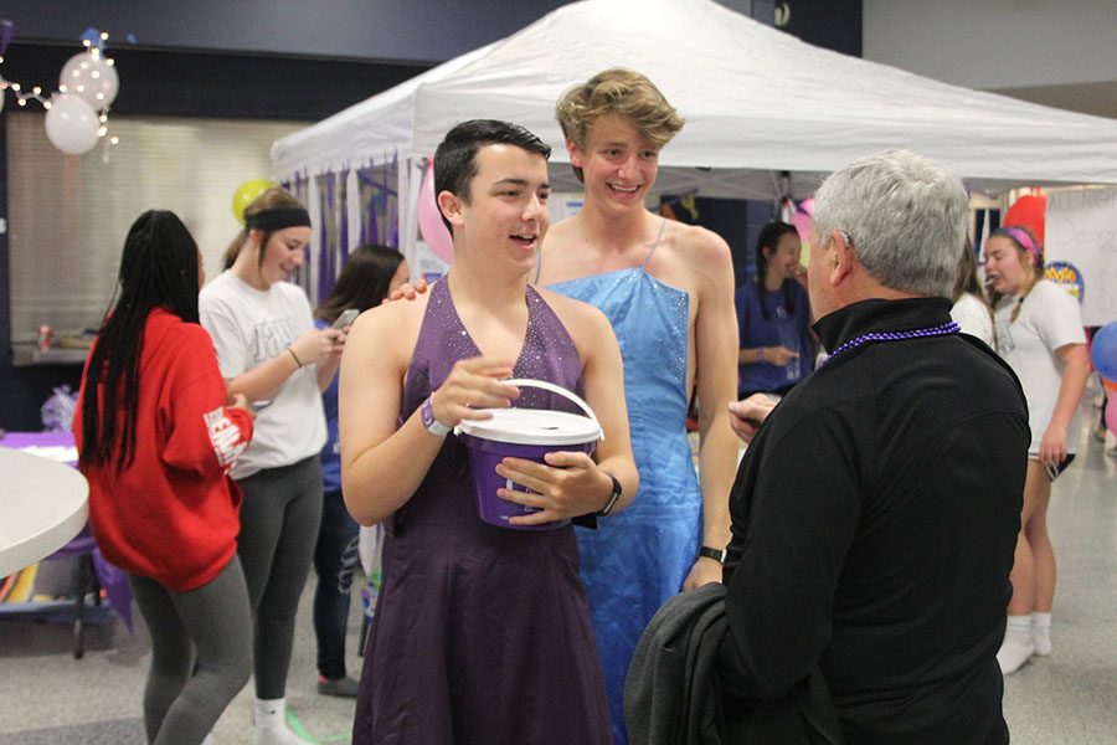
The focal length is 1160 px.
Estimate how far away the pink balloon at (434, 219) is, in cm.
391.8
